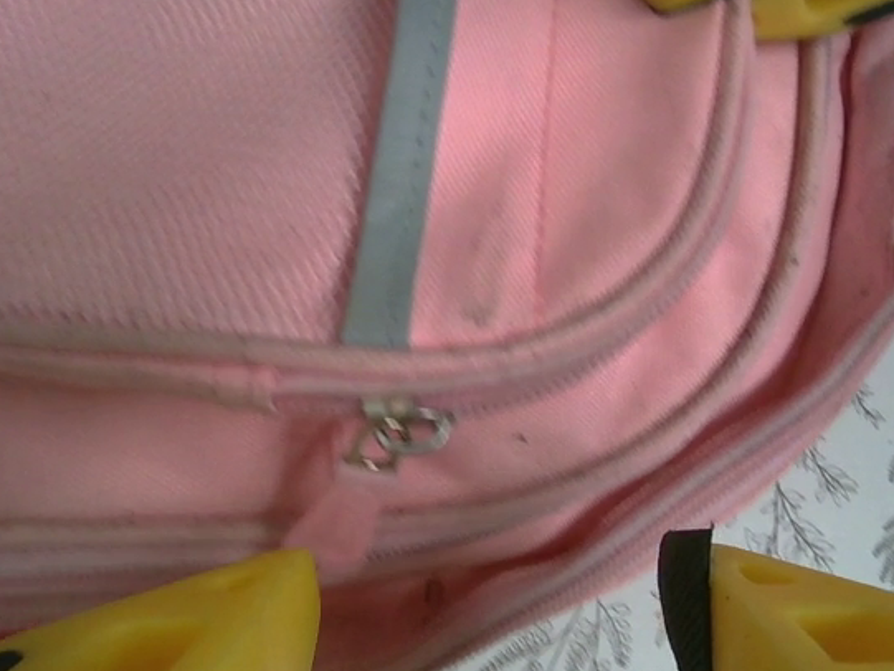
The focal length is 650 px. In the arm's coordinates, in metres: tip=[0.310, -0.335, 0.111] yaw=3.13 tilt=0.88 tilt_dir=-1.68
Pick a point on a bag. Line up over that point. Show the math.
Bag: pixel (471, 372)
Going straight down, the gripper lands at: (457, 600)
Error right in the picture: about -0.005 m (measured parallel to the ground, though from here the point appears right of the landing spot)
Error up in the picture: about 0.027 m
Picture right, in the arm's axes = (cos(yaw), sin(yaw)) = (cos(3.13), sin(3.13)) = (-1.000, 0.012)
Picture up, in the arm's axes = (-sin(yaw), cos(yaw)) = (-0.012, -1.000)
Move = error right * picture right + error up * picture up = -0.005 * (-1.000, 0.012) + 0.027 * (-0.012, -1.000) = (0.005, -0.027) m
Target = tip + move = (0.310, -0.335) + (0.005, -0.027) = (0.315, -0.362) m
Length of the move = sqrt(0.005^2 + (-0.027)^2) = 0.027 m
Lined up to begin with (within 0.02 m)? 0.027 >= 0.02, so no
